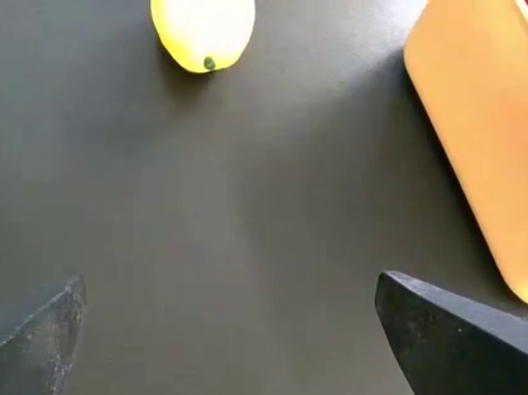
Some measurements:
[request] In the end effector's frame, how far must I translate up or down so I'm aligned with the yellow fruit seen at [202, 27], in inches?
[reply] Go 3 inches up.
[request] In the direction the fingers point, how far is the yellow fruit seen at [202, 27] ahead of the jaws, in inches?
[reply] 5 inches from the fingertips.
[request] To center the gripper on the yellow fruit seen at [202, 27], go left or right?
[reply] Left!
